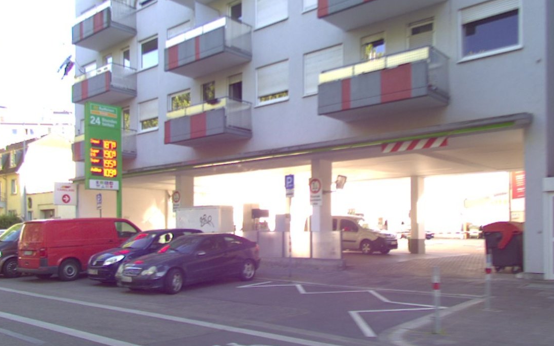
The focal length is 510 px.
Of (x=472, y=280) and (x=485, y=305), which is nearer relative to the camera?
(x=485, y=305)

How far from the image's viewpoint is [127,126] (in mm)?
24946

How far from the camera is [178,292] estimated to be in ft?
40.2

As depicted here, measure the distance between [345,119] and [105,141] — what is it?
9819 millimetres

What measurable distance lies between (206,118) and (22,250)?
7.45 meters

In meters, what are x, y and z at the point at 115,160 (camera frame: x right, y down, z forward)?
(-6.48, -0.48, 20.41)

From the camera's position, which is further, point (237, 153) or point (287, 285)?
point (237, 153)

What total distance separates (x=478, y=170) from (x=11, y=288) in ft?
59.9

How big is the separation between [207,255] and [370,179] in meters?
13.9

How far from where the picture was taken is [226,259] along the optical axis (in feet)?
44.4

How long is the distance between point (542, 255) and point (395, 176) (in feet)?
40.1

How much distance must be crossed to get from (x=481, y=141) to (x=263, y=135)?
290 inches

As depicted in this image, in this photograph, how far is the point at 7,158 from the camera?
57.8 m

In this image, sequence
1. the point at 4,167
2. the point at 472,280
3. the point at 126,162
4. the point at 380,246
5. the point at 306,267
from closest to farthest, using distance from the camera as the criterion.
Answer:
the point at 472,280 → the point at 306,267 → the point at 380,246 → the point at 126,162 → the point at 4,167

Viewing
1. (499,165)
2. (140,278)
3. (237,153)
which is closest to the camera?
(140,278)

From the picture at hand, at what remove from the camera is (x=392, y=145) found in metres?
14.9

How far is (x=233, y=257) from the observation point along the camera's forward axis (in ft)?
45.4

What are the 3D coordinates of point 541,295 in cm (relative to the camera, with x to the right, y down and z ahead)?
(519, 235, 986)

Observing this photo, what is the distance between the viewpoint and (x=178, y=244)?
1333 centimetres

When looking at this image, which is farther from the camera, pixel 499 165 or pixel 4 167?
pixel 4 167

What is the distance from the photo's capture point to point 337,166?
20352mm

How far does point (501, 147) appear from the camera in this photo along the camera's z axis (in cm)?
1617

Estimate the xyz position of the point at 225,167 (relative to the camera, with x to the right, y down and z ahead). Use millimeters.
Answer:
(-2080, -192, 20488)
